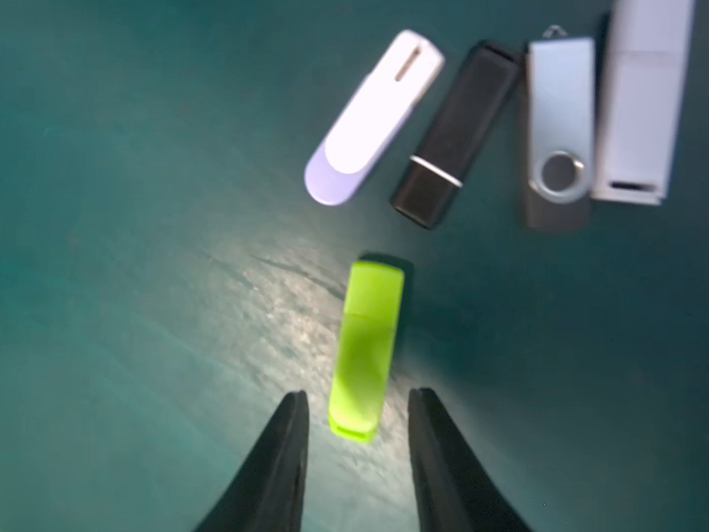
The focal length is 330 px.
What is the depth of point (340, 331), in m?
0.122
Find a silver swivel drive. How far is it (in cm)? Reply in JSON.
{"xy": [559, 118], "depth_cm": 10.2}
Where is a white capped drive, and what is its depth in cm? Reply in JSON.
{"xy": [639, 99], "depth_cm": 10.0}
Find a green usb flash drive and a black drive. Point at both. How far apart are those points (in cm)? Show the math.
Green usb flash drive: pixel (367, 351), depth ~ 11.3 cm
Black drive: pixel (454, 134), depth ~ 10.9 cm
Gap in the image plane ~ 7.3 cm
Depth gap = 11.3 - 10.9 = 0.4 cm
Straight-line distance = sqrt(gap in the image plane**2 + depth gap**2) = sqrt(7.3**2 + 0.4**2) = 7.3 cm
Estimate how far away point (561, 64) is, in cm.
10.1
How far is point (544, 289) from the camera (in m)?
0.113
